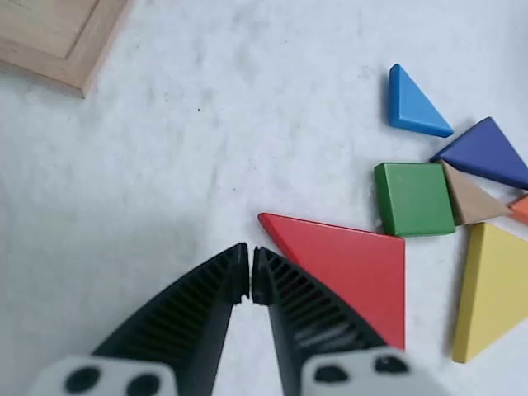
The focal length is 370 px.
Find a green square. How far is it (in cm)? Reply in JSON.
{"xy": [413, 195], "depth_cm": 17.7}
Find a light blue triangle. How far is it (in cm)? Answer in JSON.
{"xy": [413, 113], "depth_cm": 19.4}
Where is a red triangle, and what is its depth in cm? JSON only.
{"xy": [358, 263], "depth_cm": 16.3}
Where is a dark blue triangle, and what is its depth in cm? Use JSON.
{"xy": [483, 153], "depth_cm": 19.9}
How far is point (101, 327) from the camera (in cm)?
13.7
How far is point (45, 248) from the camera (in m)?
0.137
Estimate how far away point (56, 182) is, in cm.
14.3
